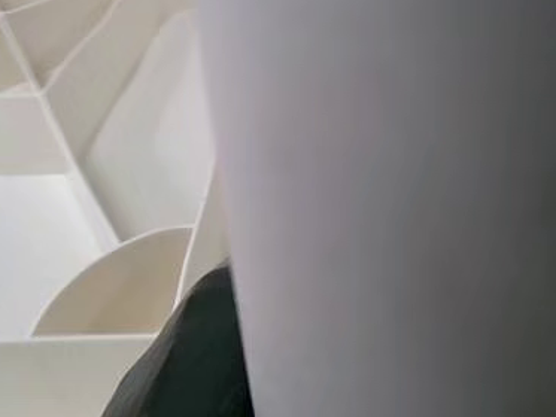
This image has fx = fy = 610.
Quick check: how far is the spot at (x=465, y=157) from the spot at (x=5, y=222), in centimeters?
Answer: Somewhere around 20.5 centimeters.
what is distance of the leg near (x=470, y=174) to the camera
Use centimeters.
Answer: About 4.2 centimeters from the camera.
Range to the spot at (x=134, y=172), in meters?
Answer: Estimated at 0.223 meters.
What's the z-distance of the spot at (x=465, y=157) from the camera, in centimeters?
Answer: 4.1 centimeters, roughly.
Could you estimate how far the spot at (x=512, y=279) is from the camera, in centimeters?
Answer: About 4.5 centimeters from the camera.
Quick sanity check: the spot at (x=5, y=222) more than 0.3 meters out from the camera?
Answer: Nope.
